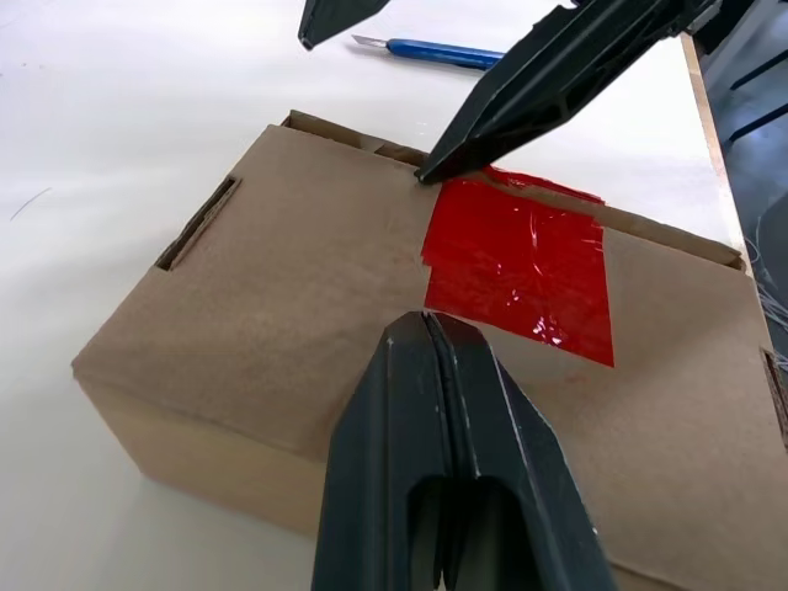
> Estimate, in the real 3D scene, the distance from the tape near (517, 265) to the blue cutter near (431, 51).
about 0.219 meters
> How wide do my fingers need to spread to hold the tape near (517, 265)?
about 0.047 meters
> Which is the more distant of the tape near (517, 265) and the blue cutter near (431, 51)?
the blue cutter
